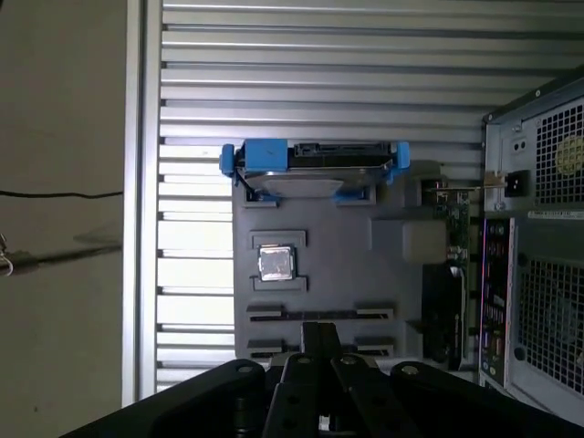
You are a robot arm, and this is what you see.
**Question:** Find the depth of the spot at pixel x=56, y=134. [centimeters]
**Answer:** 118.2 cm

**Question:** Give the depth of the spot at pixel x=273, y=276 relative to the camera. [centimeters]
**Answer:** 36.1 cm

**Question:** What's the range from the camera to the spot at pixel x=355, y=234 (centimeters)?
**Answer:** 37.2 cm

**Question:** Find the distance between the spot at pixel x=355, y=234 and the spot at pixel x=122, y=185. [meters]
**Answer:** 1.038 m

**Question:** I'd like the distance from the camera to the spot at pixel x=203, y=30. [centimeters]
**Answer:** 37.7 cm

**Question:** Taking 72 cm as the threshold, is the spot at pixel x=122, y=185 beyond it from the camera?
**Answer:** yes

